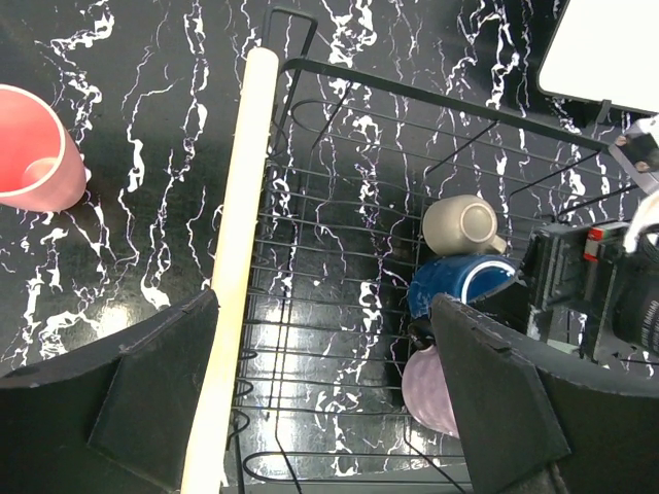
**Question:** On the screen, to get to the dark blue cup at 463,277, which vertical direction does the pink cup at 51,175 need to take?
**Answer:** down

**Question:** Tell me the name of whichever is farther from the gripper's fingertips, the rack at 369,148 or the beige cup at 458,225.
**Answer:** the rack

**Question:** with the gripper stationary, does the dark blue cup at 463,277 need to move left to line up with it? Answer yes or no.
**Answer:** yes

